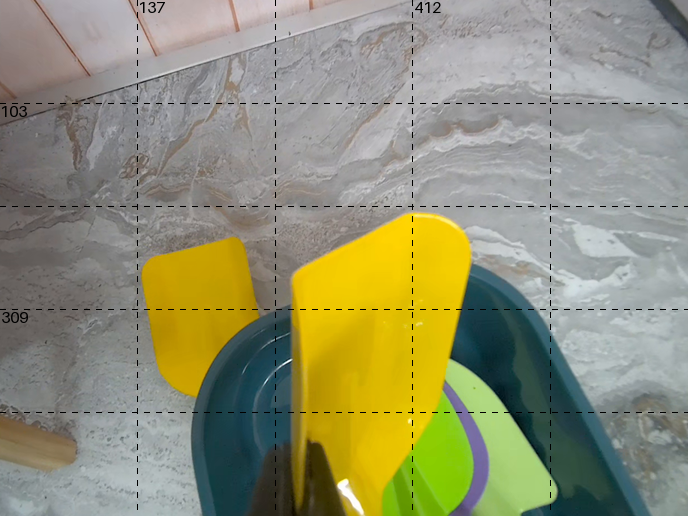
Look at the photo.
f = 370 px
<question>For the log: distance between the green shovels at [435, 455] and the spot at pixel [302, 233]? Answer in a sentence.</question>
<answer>The estimated distance from the spot at pixel [302, 233] to the green shovels at [435, 455] is 13.9 cm.</answer>
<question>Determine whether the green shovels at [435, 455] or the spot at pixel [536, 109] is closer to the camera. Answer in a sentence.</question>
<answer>Between the green shovels at [435, 455] and the spot at pixel [536, 109], the one that comes first in depth is the green shovels at [435, 455].</answer>
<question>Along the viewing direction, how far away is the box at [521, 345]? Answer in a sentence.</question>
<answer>The depth at the box at [521, 345] is 18.9 cm.</answer>
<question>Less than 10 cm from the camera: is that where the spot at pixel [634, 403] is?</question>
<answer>Nope</answer>
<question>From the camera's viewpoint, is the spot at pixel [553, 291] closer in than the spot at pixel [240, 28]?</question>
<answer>Yep</answer>
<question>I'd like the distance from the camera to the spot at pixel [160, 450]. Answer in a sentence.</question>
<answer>From the viewpoint of this photo, the spot at pixel [160, 450] is 20.9 cm away.</answer>
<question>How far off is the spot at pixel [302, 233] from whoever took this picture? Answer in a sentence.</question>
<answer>Relative to the camera, the spot at pixel [302, 233] sits at a depth of 24.9 cm.</answer>
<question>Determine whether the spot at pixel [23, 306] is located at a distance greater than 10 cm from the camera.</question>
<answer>Yep</answer>
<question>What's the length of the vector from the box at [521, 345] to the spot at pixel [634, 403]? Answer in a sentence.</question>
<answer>distance from the box at [521, 345] to the spot at pixel [634, 403] is roughly 9.5 cm</answer>
